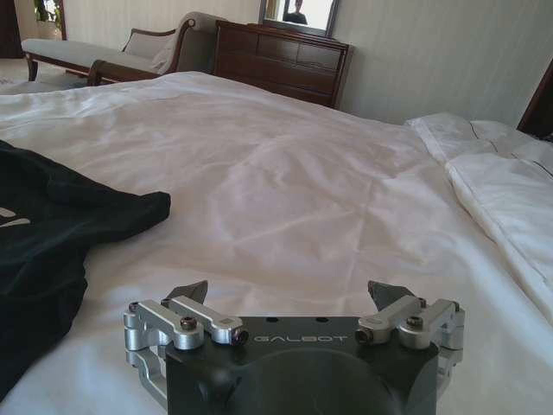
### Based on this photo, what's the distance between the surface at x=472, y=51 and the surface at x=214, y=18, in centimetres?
220.2 centimetres

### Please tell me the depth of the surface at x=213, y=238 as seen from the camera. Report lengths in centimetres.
45.3 centimetres

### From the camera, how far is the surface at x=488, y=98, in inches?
114.9 inches

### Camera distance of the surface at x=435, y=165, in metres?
0.857 metres

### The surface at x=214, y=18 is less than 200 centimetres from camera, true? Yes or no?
No

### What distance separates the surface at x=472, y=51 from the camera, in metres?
2.823 metres

